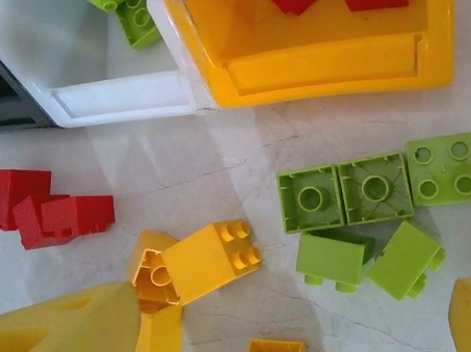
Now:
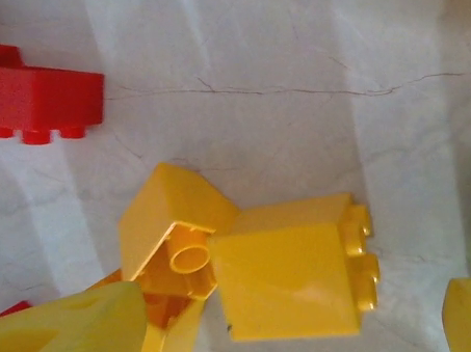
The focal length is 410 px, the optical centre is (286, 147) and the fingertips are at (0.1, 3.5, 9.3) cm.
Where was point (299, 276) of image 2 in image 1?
[203, 258]
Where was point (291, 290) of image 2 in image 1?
[201, 266]
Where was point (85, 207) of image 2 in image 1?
[111, 275]
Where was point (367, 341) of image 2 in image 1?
[270, 305]
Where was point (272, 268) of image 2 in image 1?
[191, 257]
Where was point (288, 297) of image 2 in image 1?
[201, 271]
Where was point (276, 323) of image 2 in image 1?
[199, 287]
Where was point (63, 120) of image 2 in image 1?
[93, 220]
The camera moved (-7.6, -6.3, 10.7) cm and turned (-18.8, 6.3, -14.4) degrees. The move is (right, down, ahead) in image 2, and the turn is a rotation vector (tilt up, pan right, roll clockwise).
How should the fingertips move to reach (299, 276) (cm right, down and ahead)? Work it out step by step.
Match in image 1: (203, 258)
Lens distortion: small
Corrected for the turn = (203, 258) rotated by (18.8, -6.3, 14.4) degrees = (149, 94)
Parallax in y = 94 - 276 = -182 px
Pixels from centre = 94 - 147 = -53 px
Depth = (focal length × move down - pixels from centre × move ahead) / parallax = (410 × (-6.3) - (-53) × 10.7) / (-182) = (-2583 - (-567.1)) / (-182) = -2015.9 / (-182) = 11.1 cm
Right of the camera = (x - centre x) × depth / focal length = (299 - 286) × 11.1 / 410 = 0.4 cm
Down from the camera = (y - centre y) × depth / focal length = (276 - 147) × 11.1 / 410 = 3.5 cm
Offset = (right, down, depth) - fingertips = (0.4, 3.5, 11.1) - (0.1, 3.5, 9.3) = (0.3, 0.0, 1.8) cm
Between the fingers? no
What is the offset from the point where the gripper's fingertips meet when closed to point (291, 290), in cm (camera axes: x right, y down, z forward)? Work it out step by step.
Match in image 1: (201, 266)
Lens distortion: small
Corrected for the turn = (201, 266) rotated by (18.8, -6.3, 14.4) degrees = (146, 101)
Parallax in y = 101 - 290 = -189 px
Pixels from centre = 101 - 147 = -46 px
Depth = (focal length × move down - pixels from centre × move ahead) / parallax = (410 × (-6.3) - (-46) × 10.7) / (-189) = (-2583 - (-492.2)) / (-189) = -2090.8 / (-189) = 11.1 cm
Right of the camera = (x - centre x) × depth / focal length = (291 - 286) × 11.1 / 410 = 0.1 cm
Down from the camera = (y - centre y) × depth / focal length = (290 - 147) × 11.1 / 410 = 3.9 cm
Offset = (right, down, depth) - fingertips = (0.1, 3.9, 11.1) - (0.1, 3.5, 9.3) = (0.0, 0.4, 1.8) cm
Between the fingers? maybe
